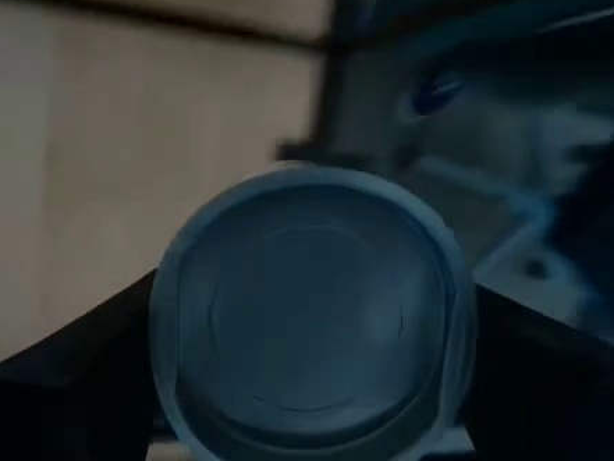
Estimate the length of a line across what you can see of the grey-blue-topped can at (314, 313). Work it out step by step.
Real size ≈ 6.0 cm
Edge pixels: (149, 313), (475, 313)
Size in the image = 475 − 149 = 326 px
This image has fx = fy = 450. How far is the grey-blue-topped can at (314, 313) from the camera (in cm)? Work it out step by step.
Depth = focal length × real size ÷ size in the image = 450 × 6.0 ÷ 326 = 8.3 cm
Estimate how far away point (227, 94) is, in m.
0.260
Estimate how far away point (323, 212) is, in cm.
8.7
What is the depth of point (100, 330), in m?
0.071
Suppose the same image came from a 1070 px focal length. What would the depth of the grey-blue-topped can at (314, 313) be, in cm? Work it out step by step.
Depth = focal length × real size ÷ size in the image = 1070 × 6.0 ÷ 326 = 19.7 cm
